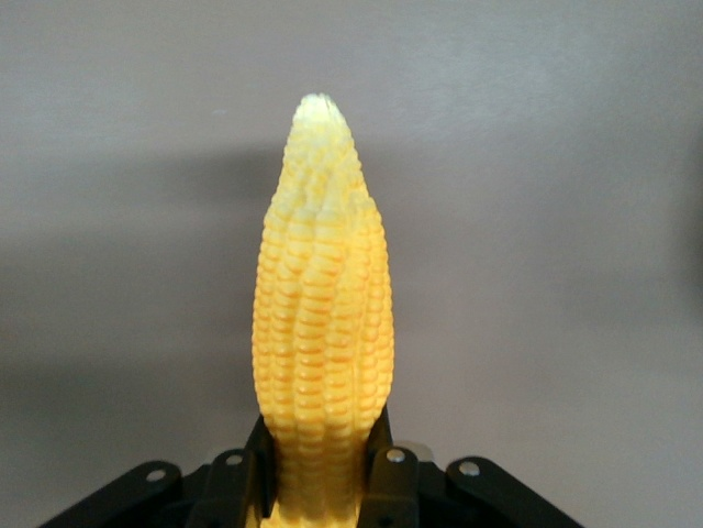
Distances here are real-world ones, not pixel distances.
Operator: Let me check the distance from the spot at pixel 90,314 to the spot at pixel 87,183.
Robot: 0.09 m
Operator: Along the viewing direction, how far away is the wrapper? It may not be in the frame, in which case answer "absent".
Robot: absent
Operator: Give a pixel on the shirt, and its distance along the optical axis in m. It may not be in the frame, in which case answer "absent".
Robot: absent
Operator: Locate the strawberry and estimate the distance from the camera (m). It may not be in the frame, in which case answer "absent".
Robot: absent
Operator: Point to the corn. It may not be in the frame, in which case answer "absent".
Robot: 322,319
